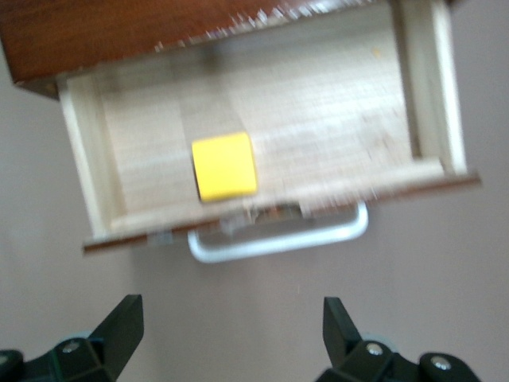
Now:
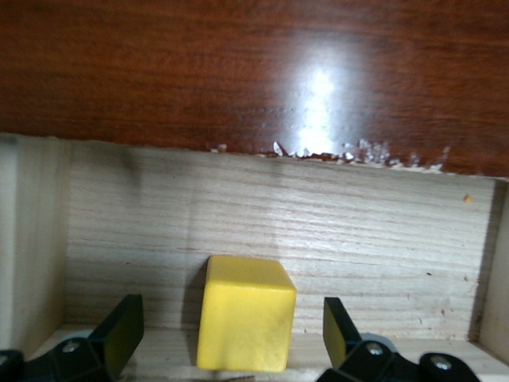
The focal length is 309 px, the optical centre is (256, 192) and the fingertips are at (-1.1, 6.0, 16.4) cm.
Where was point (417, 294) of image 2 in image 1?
[360, 138]
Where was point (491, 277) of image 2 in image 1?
[416, 108]
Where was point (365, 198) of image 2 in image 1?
[294, 74]
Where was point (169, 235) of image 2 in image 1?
[174, 140]
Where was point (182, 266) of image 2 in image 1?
[187, 158]
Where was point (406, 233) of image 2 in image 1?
[335, 93]
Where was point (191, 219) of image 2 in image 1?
[184, 126]
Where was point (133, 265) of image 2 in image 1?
[158, 166]
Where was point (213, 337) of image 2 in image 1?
[204, 178]
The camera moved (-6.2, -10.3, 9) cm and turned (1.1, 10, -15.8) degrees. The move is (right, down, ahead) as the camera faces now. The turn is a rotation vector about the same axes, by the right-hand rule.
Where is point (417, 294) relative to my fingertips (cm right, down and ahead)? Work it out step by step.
Same point in image 1: (360, 138)
Lens distortion: small
Without the rotation = (360, 138) rotated by (-1.1, -10, 15.8) degrees = (312, 168)
Shift in y = 168 - 294 = -126 px
Pixels from centre = 168 - 192 = -24 px
Depth = (focal length * move down - pixels from centre * move ahead) / shift = (309 * (-10.3) - (-24) * 9) / (-126) = (-3182.7 - (-216)) / (-126) = -2966.7 / (-126) = 23.5 cm
Right of the camera ~ 12.4 cm
Down from the camera ~ 7.8 cm
Offset = (right, down, depth) - fingertips = (12.4, 7.8, 23.5) - (-1.1, 6.0, 16.4) = (13.5, 1.8, 7.1) cm
Between the fingers? no
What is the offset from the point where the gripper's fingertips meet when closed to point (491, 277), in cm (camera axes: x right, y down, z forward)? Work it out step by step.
Same point in image 1: (416, 108)
Lens distortion: small
Without the rotation = (416, 108) rotated by (-1.1, -10, 15.8) degrees = (367, 156)
Shift in x = 367 - 491 = -124 px
Pixels from centre = 367 - 256 = 111 px
Depth = (focal length * move right - pixels from centre * move ahead) / shift = (309 * (-6.2) - 111 * 9) / (-124) = (-1915.8 - 999) / (-124) = -2914.8 / (-124) = 23.5 cm
Right of the camera ~ 18.1 cm
Down from the camera ~ 6.6 cm
Offset = (right, down, depth) - fingertips = (18.1, 6.6, 23.5) - (-1.1, 6.0, 16.4) = (19.2, 0.6, 7.1) cm
Between the fingers? no
